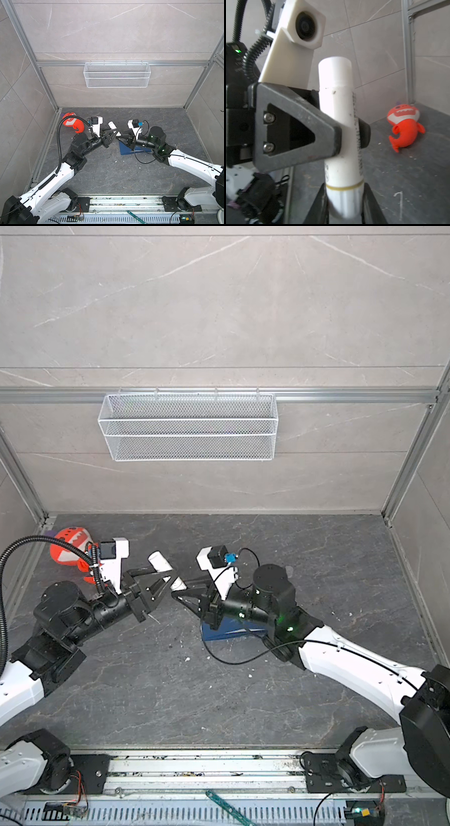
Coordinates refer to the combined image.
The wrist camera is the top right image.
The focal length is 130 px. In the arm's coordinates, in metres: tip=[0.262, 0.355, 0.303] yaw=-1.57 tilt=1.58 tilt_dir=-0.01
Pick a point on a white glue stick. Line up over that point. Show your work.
White glue stick: pixel (337, 99)
Going straight down, the gripper lands at: (344, 188)
Offset right in the picture ≈ 0.010 m (measured in the arm's xy plane; from this camera angle, the point appears left of the landing spot)
Offset up in the picture ≈ 0.009 m
Picture right, in the arm's axes = (cos(yaw), sin(yaw)) = (cos(-1.57), sin(-1.57)) = (0.001, -1.000)
Picture up, in the arm's axes = (-sin(yaw), cos(yaw)) = (1.000, 0.001)
Move = offset right × picture right + offset up × picture up = 0.010 × (0.001, -1.000) + 0.009 × (1.000, 0.001) = (0.009, -0.010) m
New position = tip + move = (0.262, 0.355) + (0.009, -0.010) = (0.271, 0.345) m
Length of the move = √(0.009² + (-0.010)²) = 0.013 m
Lined up to begin with (within 0.02 m)? 0.013 < 0.02, so yes
